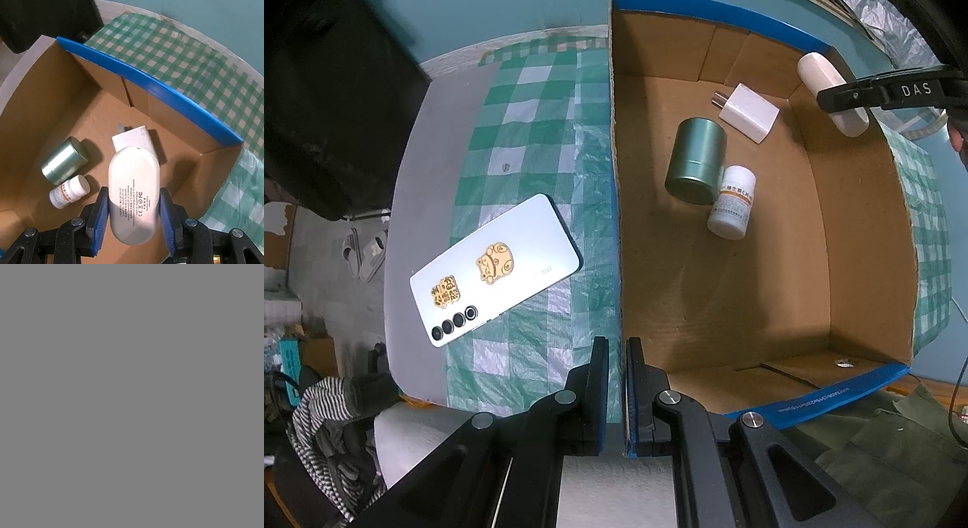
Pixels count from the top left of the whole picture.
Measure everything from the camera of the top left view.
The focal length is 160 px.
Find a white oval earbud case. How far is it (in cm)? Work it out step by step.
Location: (133, 189)
Opposite edges: (109, 195), (159, 195)
Apparent size = 159 - 109 = 50 px
Actual size ≈ 3.4 cm
Distance = focal length × actual size / apparent size = 160 × 3.4 / 50 = 10.9 cm
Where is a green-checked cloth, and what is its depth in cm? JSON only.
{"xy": [205, 70], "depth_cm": 54.6}
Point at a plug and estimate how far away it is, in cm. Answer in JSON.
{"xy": [133, 140], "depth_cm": 19.9}
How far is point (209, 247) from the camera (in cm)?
5.5
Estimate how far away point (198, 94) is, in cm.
54.3
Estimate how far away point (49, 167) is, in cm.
19.3
